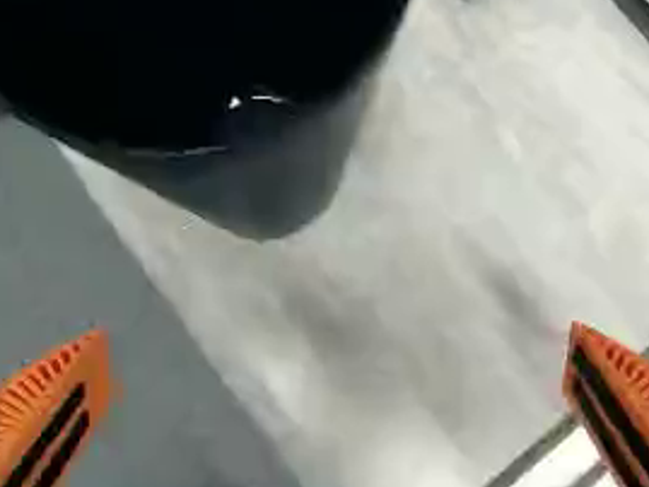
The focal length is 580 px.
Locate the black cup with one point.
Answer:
[264, 172]

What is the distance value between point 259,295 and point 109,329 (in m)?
1.013

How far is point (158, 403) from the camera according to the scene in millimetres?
1159

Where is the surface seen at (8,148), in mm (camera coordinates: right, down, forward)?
(-676, -204, 1228)

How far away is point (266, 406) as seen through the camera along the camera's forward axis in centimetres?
25.9

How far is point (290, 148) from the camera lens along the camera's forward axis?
10.6cm

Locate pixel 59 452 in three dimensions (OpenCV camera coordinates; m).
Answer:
(-0.069, 0.054, 0.154)

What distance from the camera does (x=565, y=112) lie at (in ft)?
0.884

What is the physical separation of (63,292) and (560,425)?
3.712 ft

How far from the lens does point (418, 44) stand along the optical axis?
274 mm

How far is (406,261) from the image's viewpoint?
0.863 feet

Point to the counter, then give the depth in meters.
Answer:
[421, 249], 0.263 meters

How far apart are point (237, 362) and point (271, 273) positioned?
0.138 feet

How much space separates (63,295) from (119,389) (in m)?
0.224

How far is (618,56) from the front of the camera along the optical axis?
272 mm

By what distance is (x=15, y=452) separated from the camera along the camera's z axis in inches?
5.18
